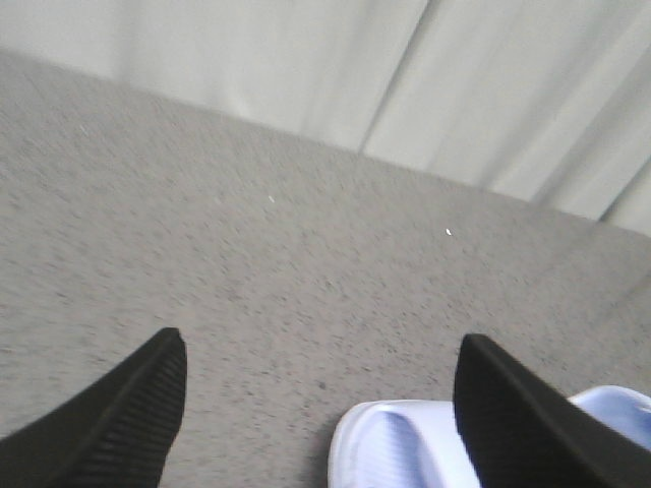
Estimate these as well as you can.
From the lens, pixel [506, 420] is about 91 millimeters away.
The distance of the blue slippers at [392, 447] from pixel [506, 420] is about 174 millimeters.
The distance between the lens and the blue slippers at [392, 447] is 248 millimeters.
In this image, the depth of pixel [238, 76] is roughly 494 millimeters.
Of pixel [89, 411] and pixel [116, 314], the camera is closer to pixel [89, 411].
How much farther pixel [322, 16] is than pixel [19, 334] from the camera: 205 millimeters.
